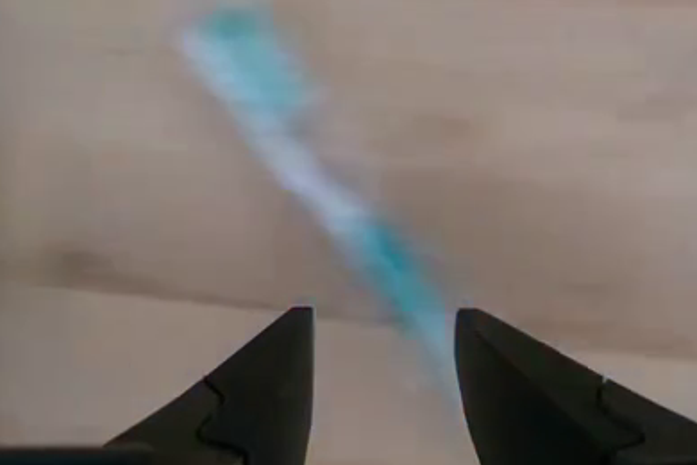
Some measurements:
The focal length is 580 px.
Gripper needs to go left or right to reach the toothbrush at column 322, row 204?
=> left
Tell me whether the toothbrush at column 322, row 204 is above or below the gripper axis in the wrist view, and how far. Give it in m. Number only. Count down as positive.
=> -0.007
After a 0.092 m push forward along its pointing axis, is the end effector still shy of the toothbrush at column 322, row 204?
=> No
